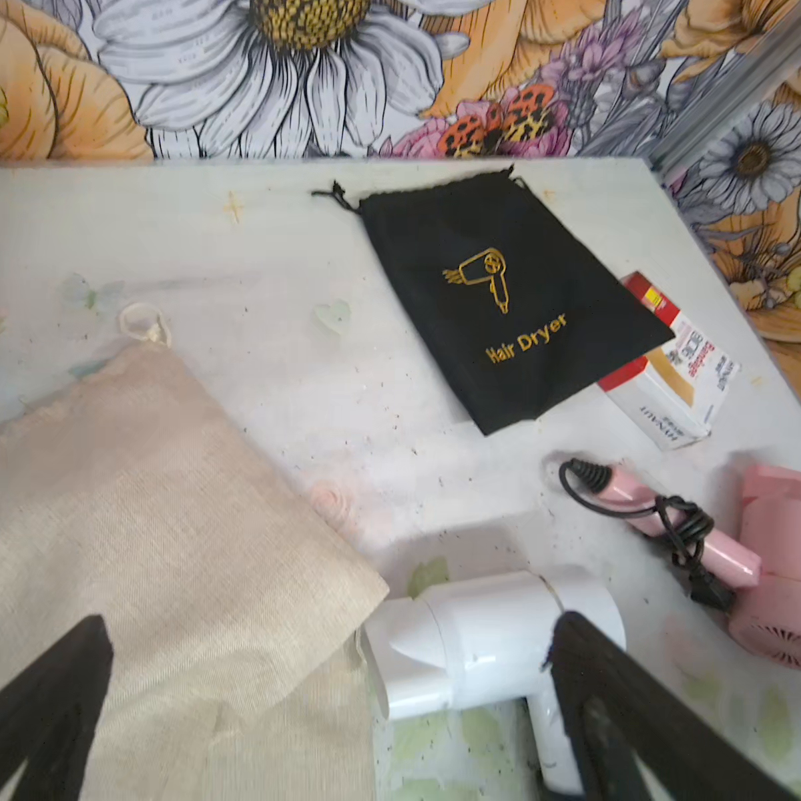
Operator: If a radar at the camera scanned the scene, which of the black pouch located at (526, 321) or the small white plastic hair dryer located at (455, 646) would give the longer echo delay?
Options: the small white plastic hair dryer | the black pouch
Robot: the black pouch
Operator: In top-left-origin pixel coordinates, would checking whether the y of the small white plastic hair dryer located at (455, 646) exceeds the y of the black pouch located at (526, 321) return true?
Options: no | yes
Robot: yes
